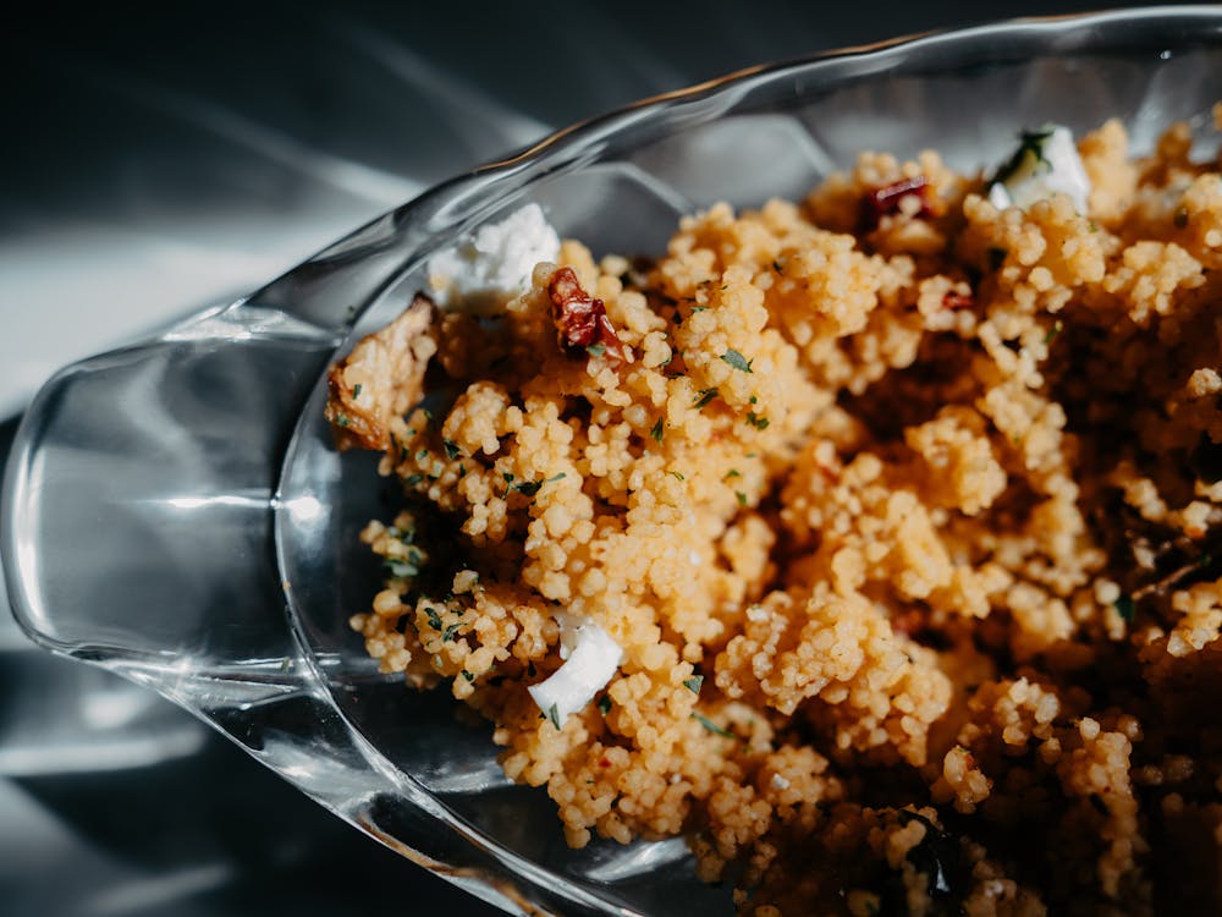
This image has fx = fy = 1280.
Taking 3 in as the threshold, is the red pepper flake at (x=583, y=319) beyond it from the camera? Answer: yes
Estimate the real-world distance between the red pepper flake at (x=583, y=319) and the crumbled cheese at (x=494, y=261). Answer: 0.8 in
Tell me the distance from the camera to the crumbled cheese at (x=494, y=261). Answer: 6.1 in
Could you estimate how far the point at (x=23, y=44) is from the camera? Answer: 8.0 in
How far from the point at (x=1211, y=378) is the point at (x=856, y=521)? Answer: 1.7 in
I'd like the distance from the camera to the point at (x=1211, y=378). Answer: 5.5 in
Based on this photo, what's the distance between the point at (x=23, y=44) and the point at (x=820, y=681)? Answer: 6.3 in
